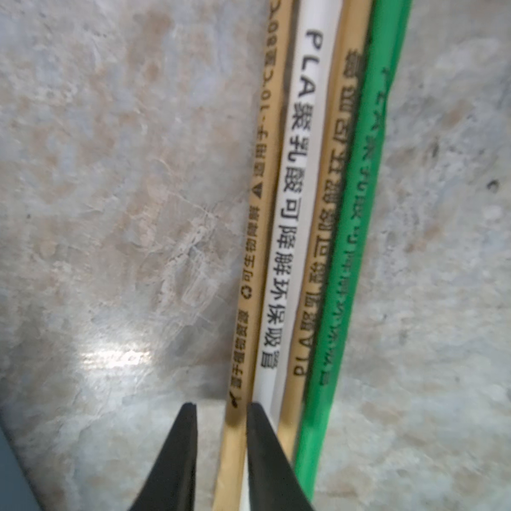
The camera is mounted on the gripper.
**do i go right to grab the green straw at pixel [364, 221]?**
yes

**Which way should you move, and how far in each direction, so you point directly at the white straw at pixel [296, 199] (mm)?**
right by 17, up by 65

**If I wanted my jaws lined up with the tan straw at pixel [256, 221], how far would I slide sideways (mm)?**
right by 6

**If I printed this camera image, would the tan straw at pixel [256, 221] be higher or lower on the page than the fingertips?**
higher

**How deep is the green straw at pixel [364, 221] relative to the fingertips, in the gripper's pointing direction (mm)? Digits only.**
20

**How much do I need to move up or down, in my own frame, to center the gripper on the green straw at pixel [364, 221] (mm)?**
up by 58

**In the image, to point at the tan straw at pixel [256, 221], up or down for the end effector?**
up

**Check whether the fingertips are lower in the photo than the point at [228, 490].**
no

